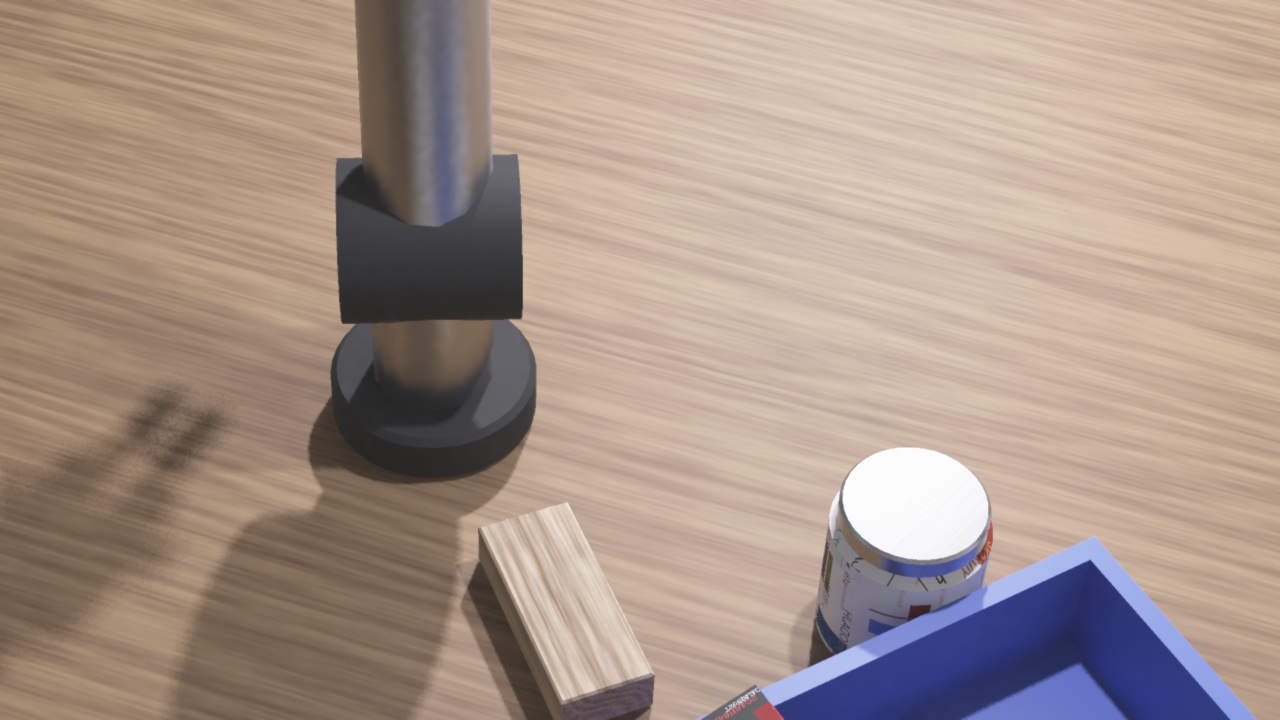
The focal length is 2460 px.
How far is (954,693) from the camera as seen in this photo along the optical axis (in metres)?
1.369

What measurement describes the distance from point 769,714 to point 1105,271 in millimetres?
504

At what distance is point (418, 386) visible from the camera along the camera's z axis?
144.1 centimetres

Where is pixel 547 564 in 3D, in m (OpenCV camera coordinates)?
(-0.052, 0.115, 1.385)

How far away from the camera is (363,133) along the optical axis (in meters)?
1.348

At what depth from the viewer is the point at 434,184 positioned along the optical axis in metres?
1.341

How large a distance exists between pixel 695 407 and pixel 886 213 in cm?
22.1

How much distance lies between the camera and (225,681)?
53.48 inches

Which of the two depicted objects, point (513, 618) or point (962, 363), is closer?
point (513, 618)

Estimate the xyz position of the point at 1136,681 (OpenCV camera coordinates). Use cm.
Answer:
(27.2, 17.6, 134.8)

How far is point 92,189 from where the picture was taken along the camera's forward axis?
5.327 ft

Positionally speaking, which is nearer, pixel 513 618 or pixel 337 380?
pixel 513 618

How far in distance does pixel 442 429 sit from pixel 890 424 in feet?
0.908

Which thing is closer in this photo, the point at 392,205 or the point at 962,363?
the point at 392,205

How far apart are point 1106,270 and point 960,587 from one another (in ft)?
1.206

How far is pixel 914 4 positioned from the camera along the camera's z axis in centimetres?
179.2

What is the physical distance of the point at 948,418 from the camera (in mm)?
1514
